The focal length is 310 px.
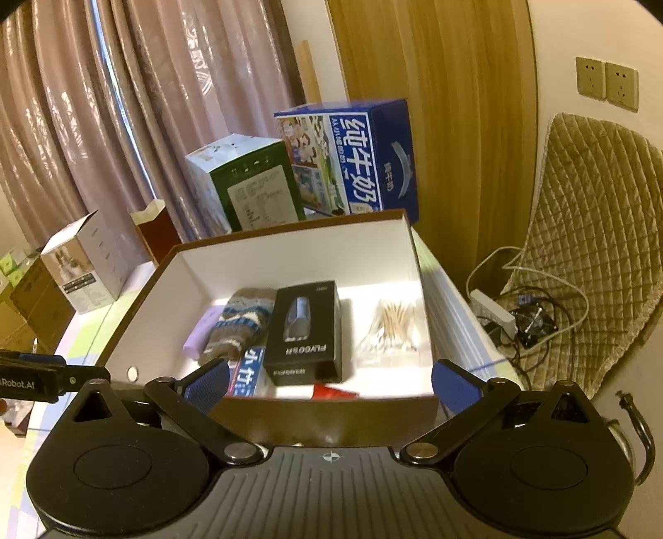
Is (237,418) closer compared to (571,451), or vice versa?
(571,451)

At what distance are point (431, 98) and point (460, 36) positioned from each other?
17.3 centimetres

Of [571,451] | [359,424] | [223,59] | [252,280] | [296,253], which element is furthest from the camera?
[223,59]

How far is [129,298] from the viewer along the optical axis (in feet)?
1.86

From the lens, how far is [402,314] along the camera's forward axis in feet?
1.20

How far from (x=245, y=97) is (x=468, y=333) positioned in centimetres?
132.7

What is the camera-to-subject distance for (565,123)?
1.504ft

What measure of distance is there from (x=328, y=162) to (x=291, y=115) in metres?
0.13

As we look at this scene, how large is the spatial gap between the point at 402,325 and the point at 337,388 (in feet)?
0.34

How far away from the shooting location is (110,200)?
1.23 m

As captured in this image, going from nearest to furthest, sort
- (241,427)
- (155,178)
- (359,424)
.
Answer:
(359,424) < (241,427) < (155,178)

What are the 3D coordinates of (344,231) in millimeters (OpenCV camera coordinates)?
(18, -70, 387)

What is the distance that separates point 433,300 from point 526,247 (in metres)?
0.52

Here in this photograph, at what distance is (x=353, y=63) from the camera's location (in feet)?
1.56

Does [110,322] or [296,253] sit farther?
[110,322]

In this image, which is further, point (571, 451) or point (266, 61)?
point (266, 61)

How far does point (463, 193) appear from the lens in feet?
2.26

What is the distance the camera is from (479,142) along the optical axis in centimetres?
61.3

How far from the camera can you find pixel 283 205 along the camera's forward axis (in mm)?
481

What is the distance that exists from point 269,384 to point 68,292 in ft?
1.85

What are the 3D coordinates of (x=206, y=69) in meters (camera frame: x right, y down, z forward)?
(-0.522, -0.911, 0.985)

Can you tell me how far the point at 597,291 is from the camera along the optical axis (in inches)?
19.09

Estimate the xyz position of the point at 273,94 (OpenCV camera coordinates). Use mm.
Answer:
(-252, -847, 1159)
